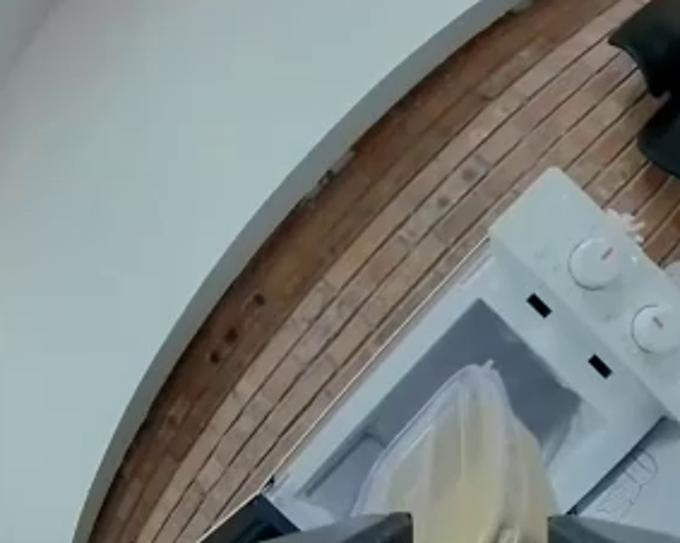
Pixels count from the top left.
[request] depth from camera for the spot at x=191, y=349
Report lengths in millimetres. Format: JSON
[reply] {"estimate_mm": 999}
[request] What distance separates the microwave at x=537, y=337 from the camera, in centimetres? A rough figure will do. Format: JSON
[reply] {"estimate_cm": 28}
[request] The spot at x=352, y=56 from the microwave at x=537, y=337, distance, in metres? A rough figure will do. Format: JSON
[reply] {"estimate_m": 0.74}
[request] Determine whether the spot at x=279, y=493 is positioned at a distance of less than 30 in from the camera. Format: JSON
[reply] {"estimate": true}
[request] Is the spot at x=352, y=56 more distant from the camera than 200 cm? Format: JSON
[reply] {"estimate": false}
